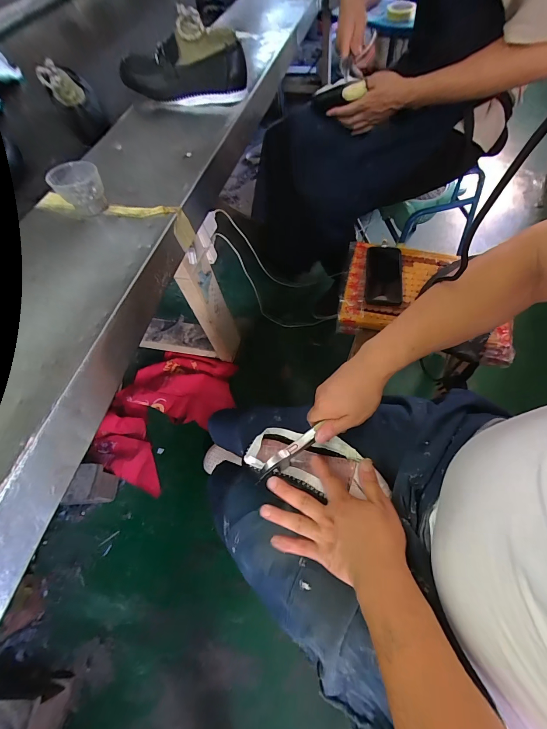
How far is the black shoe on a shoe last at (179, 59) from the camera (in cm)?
61.5
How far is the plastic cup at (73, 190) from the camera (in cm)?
45.8
